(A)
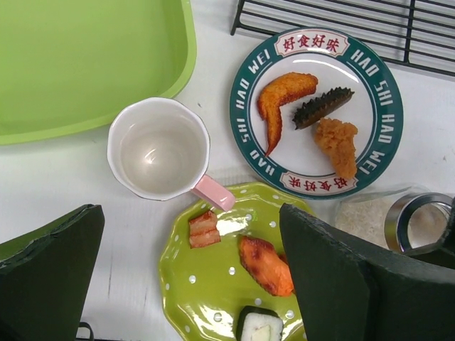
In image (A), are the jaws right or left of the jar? left
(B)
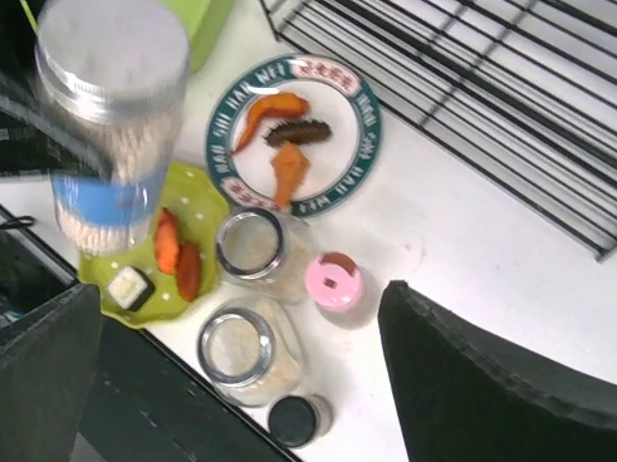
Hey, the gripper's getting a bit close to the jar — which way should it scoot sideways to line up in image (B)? left
